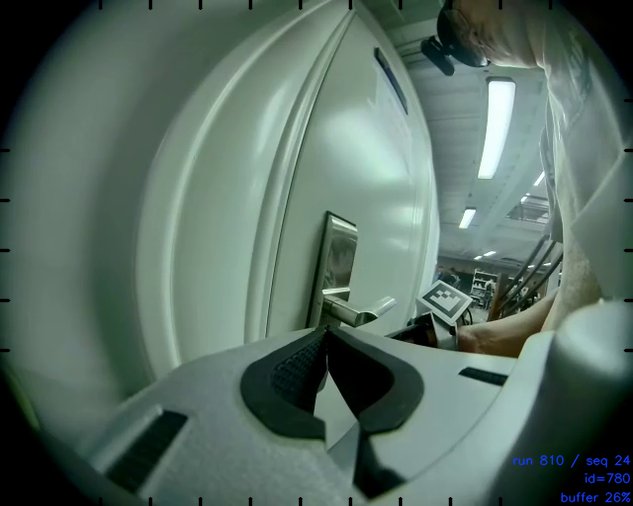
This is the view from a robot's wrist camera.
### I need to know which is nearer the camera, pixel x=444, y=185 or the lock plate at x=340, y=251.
lock plate at x=340, y=251

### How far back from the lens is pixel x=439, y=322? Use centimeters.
15.1

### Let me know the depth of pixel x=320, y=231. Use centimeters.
18.9

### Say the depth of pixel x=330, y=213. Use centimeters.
19.4

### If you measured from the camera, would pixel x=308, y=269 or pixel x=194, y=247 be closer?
pixel x=194, y=247

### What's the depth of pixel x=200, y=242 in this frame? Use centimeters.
8.1

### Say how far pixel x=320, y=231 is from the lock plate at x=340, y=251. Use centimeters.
4.1

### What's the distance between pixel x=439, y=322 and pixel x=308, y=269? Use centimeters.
18.5

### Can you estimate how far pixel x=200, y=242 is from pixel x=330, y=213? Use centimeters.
15.2

